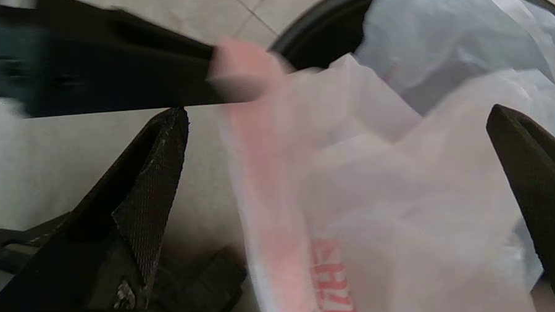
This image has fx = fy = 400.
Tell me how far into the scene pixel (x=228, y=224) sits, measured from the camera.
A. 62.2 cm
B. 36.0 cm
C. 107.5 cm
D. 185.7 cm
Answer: A.
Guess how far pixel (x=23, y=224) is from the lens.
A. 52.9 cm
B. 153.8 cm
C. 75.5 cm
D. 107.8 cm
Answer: C.
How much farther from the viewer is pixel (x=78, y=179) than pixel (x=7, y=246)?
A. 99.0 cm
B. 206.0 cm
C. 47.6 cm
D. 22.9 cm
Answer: D.
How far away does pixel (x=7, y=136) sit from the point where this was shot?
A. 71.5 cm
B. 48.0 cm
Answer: A.
